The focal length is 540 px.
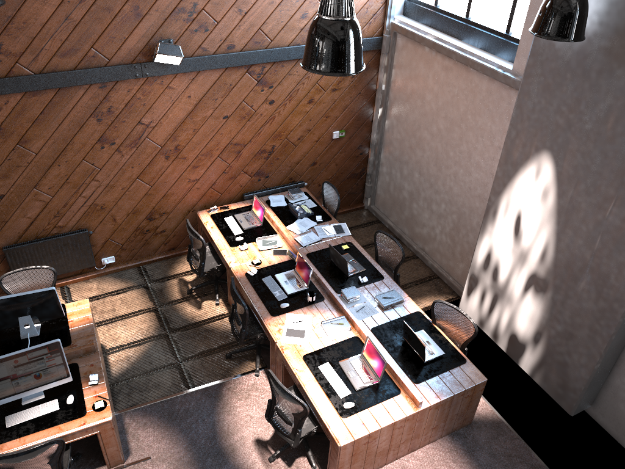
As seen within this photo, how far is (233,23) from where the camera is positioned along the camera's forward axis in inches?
260

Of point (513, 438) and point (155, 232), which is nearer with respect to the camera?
point (513, 438)

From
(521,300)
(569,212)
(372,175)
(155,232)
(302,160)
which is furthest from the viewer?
(372,175)

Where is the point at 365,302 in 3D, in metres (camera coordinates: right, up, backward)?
(0.63, -0.80, -6.34)

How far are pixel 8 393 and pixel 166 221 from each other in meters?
3.32

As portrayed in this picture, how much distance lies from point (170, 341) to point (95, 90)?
3.12m

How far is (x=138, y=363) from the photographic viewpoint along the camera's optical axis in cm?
639

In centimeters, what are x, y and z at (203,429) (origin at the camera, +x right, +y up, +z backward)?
(-115, -205, -571)

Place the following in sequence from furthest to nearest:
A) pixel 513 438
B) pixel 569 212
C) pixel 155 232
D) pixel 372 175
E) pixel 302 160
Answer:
pixel 372 175, pixel 302 160, pixel 155 232, pixel 513 438, pixel 569 212

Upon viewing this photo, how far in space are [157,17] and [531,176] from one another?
448 cm

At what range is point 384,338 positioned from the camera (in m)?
5.88

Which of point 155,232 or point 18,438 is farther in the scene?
point 155,232

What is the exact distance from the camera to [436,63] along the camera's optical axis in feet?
22.9

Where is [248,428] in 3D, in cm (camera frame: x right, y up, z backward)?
(-68, -206, -574)

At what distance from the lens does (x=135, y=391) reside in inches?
239

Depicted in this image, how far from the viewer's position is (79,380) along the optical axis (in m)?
5.25

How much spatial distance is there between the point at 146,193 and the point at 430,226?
4.04 meters

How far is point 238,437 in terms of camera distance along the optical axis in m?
5.65

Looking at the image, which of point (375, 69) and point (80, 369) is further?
point (375, 69)

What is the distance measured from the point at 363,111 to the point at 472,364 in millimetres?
4255

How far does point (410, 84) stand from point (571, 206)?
10.3 feet

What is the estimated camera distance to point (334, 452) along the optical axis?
196 inches

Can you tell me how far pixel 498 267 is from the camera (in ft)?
20.9
